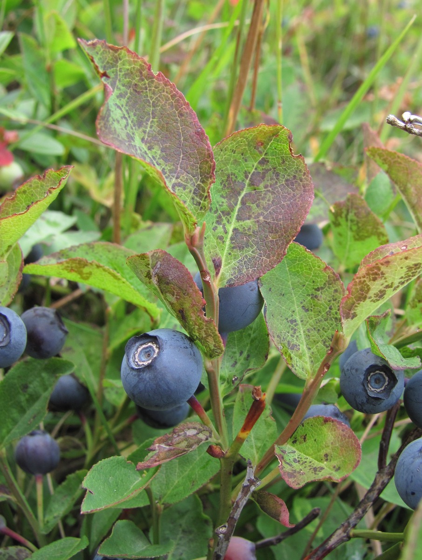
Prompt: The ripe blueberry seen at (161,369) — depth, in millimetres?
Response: 83 millimetres.

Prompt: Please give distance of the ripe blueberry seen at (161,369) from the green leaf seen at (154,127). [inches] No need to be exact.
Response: 1 inch.

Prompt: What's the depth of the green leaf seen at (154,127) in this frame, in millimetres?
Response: 84 millimetres.

